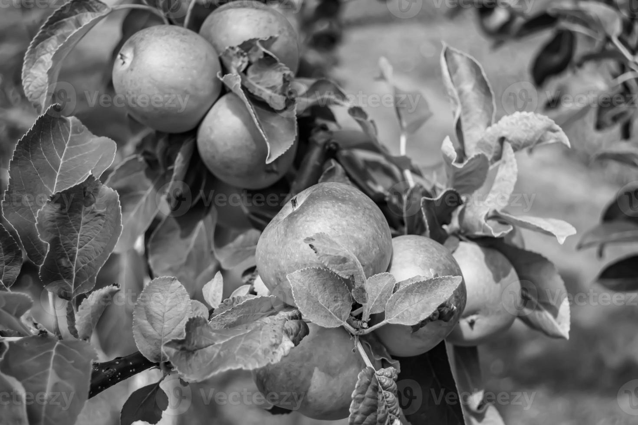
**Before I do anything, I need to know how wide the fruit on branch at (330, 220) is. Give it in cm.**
7.5

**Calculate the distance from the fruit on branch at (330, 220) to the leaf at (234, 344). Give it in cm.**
9.3

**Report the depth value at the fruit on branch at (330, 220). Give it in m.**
0.476

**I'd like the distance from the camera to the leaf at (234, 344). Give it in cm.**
42.7

